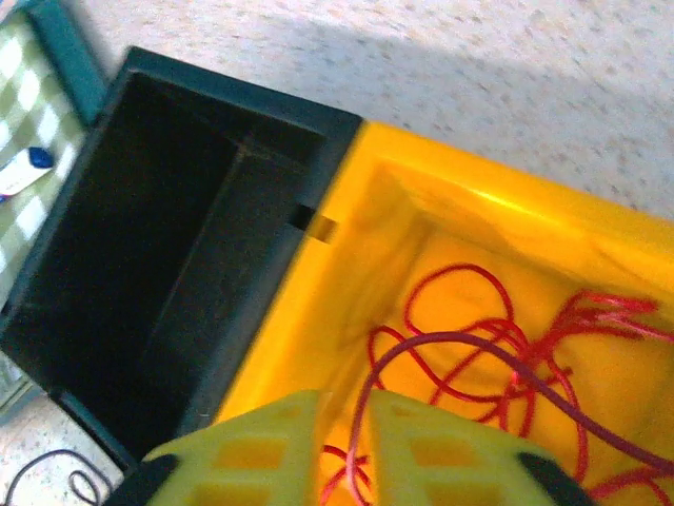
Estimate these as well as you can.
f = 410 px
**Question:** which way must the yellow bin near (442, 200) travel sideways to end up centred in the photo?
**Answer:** left

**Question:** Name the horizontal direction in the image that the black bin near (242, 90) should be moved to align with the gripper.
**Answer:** right

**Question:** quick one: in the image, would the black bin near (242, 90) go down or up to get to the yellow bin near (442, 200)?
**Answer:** down

